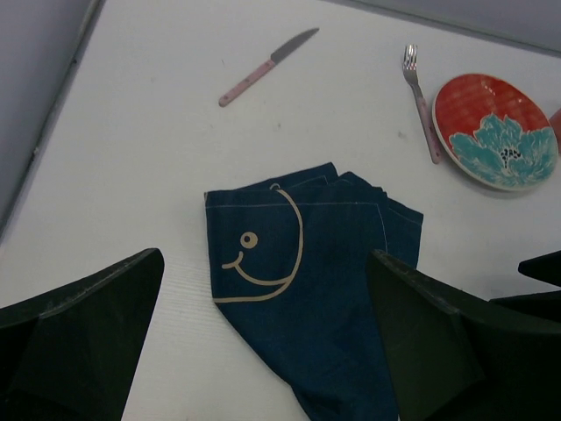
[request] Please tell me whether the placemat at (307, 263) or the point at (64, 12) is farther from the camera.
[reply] the point at (64, 12)
